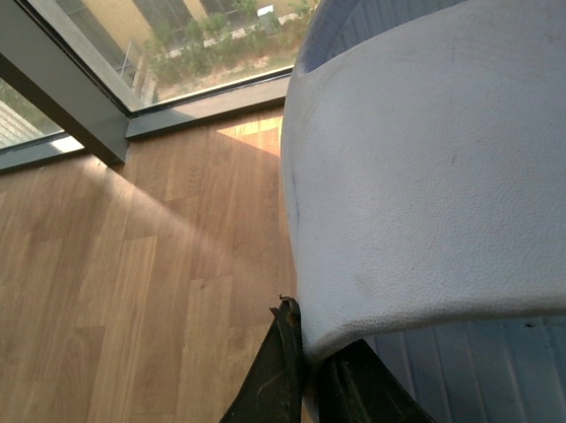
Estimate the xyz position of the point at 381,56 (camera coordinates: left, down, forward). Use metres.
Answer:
(-0.023, -0.036, 0.096)

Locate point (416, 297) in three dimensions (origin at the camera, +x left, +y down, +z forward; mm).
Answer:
(-22, 14, 66)

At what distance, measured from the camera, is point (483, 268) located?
63 mm

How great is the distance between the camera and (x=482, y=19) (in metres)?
0.09

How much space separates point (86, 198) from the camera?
42.30 inches

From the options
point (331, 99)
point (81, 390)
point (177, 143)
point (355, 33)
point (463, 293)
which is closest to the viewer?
point (463, 293)

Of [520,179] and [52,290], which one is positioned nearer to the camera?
[520,179]

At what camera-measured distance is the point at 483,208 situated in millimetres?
67

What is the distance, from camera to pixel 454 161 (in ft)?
0.24

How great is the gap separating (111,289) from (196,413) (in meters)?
0.36

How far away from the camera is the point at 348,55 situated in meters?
0.10

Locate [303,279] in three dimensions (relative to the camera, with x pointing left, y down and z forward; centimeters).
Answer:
(-0.4, 1.5, 8.6)

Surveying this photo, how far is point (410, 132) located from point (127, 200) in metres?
1.02

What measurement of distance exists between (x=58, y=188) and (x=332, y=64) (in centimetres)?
122.7

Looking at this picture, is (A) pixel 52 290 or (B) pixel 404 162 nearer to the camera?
(B) pixel 404 162

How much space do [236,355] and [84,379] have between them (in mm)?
338

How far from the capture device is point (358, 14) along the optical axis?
0.15m

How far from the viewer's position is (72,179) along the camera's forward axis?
114.2 centimetres

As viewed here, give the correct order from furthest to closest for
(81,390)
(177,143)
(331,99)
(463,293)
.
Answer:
(177,143) → (81,390) → (331,99) → (463,293)

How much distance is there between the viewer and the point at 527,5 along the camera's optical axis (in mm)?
84

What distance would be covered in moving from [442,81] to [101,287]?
3.112ft

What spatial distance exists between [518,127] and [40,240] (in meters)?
1.20
